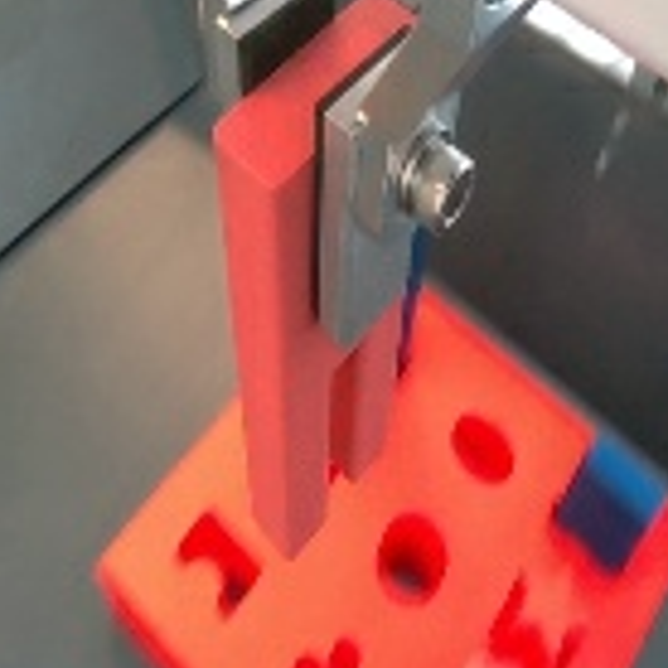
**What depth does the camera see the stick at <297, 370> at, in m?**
Around 0.156 meters

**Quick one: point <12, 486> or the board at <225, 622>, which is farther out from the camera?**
Point <12, 486>

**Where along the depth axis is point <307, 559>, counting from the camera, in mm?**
Around 393 millimeters

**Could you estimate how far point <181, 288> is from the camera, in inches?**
Around 21.1 inches

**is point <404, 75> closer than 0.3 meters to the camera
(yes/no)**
Yes

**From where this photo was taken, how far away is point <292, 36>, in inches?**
Around 5.4 inches

